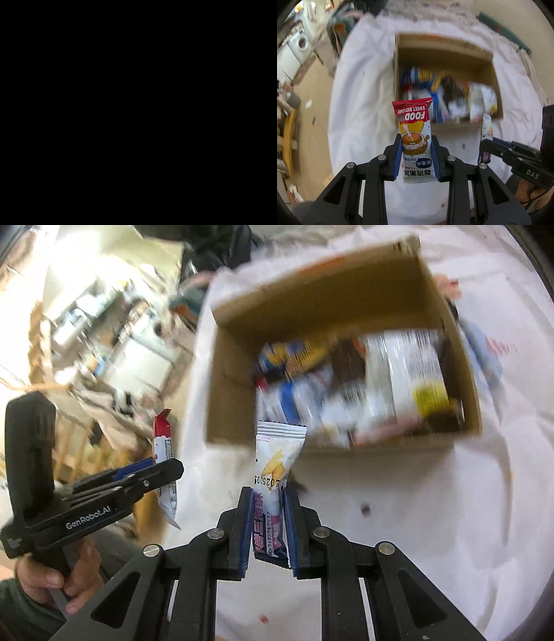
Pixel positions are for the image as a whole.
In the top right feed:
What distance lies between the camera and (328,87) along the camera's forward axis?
885mm

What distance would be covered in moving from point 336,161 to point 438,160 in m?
0.306

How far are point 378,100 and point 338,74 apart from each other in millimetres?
198

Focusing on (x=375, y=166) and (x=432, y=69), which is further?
(x=432, y=69)

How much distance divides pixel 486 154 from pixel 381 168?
0.492 feet

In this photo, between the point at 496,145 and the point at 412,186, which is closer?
the point at 496,145

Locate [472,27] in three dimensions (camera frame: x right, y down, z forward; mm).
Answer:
(498, -739, 626)

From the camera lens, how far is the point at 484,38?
1.698 feet

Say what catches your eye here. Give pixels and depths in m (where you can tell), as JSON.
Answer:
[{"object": "white tablecloth", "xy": [359, 103], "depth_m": 0.294}, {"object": "wooden floor", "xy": [311, 124]}, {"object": "washing machine", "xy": [301, 43]}, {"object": "folded green fabric", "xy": [507, 32]}]

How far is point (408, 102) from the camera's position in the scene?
0.362 ft

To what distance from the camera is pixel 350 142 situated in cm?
24.2

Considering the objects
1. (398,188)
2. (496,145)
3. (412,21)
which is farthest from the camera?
(412,21)

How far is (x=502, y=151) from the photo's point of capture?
0.100 m

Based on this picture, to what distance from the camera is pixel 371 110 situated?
0.945ft

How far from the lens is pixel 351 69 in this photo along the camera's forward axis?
0.303m

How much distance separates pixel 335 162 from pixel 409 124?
286mm

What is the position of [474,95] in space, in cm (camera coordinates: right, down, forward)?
(14.8, -4.0, 24.3)

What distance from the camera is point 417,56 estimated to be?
10.01 inches
